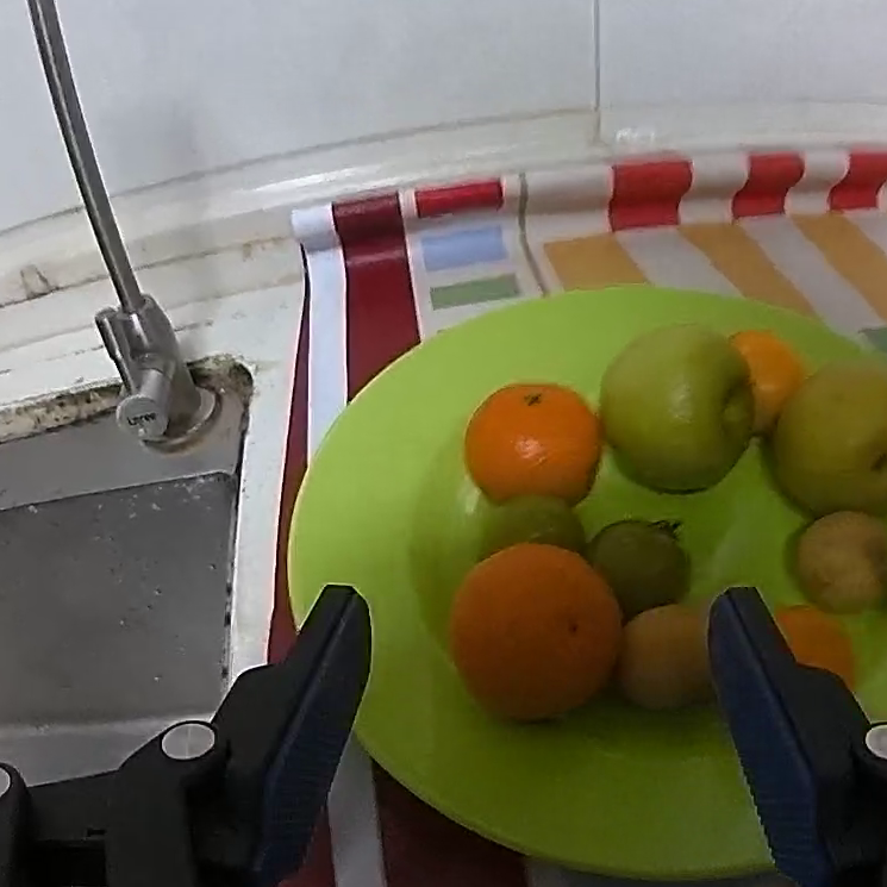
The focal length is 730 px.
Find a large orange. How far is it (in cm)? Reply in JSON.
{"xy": [531, 618], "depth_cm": 15.4}
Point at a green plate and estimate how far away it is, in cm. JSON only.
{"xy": [617, 791], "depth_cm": 14.9}
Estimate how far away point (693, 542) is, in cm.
21.6
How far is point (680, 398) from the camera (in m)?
0.205
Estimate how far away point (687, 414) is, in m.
0.205
